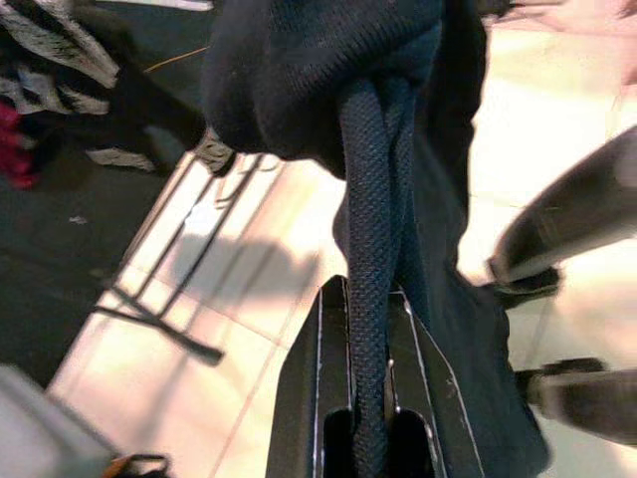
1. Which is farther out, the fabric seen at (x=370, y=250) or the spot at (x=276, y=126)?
The spot at (x=276, y=126)
